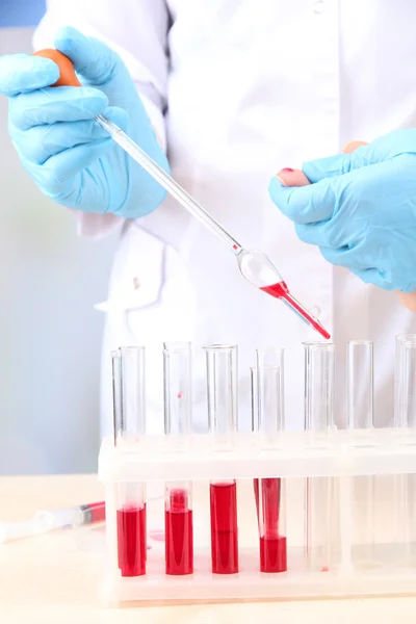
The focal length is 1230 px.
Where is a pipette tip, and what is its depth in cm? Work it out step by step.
Location: (295, 307)
Edge pixels: (271, 285), (330, 337)
Size in the image = sqrt((330 - 271)**2 + (337 - 285)**2) = 79 px
True size ~ 5.1 cm
Distance from the camera = focal length * true size / size in the image = 1230 * 5.1 / 79 = 79.4 cm
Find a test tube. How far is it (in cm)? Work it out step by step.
Location: (180, 442)
Edge pixels: (178, 342), (178, 575)
Size in the image = 575 - 342 = 233 px
True size ~ 14.1 cm
Distance from the camera = focal length * true size / size in the image = 1230 * 14.1 / 233 = 74.4 cm
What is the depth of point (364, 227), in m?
0.88
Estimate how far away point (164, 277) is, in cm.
108.3
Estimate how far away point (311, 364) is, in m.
0.76
